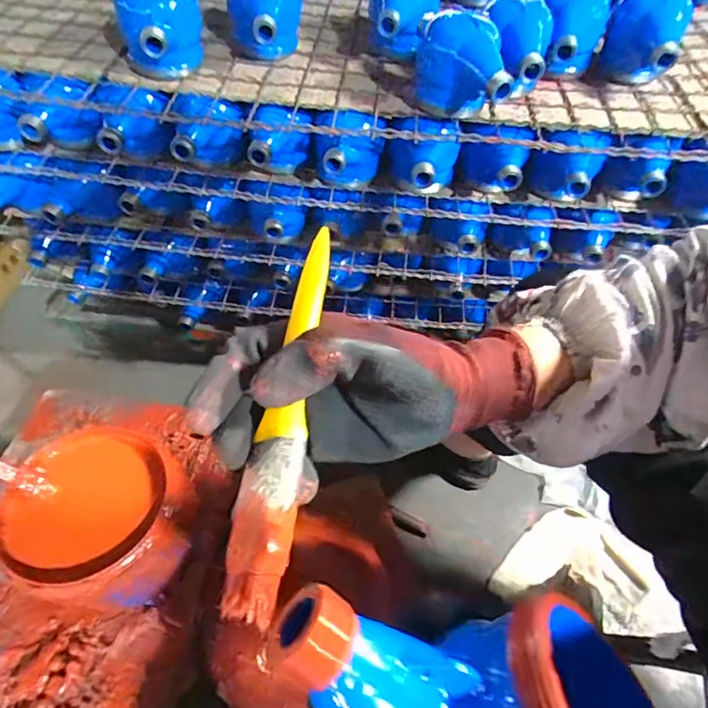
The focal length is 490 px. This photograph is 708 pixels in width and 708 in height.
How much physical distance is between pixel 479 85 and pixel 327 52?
0.807 ft

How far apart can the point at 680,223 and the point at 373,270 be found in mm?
378

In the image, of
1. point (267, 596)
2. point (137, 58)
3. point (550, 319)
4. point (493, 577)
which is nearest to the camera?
point (267, 596)

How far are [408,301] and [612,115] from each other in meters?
0.343

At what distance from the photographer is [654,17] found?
1.769 feet

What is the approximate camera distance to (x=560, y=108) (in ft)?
1.808

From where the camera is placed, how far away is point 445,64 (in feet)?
1.583

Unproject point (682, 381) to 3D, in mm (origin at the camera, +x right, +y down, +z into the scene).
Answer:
(202, 17, 300)

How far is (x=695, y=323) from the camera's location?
0.967 ft

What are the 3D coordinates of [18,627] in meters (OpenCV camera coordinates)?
(-0.320, 0.260, 0.465)

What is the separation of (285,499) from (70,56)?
61.1 centimetres

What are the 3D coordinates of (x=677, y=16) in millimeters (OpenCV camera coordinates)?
(371, -387, 560)

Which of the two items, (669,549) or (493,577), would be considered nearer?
(669,549)

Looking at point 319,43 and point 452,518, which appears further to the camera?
point 452,518

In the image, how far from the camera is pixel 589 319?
0.898 ft

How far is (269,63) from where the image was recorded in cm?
59.5

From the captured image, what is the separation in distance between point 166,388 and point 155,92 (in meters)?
0.443

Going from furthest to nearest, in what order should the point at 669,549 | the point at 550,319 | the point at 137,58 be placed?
1. the point at 137,58
2. the point at 669,549
3. the point at 550,319

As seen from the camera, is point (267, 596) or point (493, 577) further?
point (493, 577)

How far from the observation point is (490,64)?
0.465m

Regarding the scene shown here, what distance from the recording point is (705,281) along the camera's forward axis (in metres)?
0.292

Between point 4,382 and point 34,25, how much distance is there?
56.6 cm

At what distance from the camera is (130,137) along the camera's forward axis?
57.5 cm
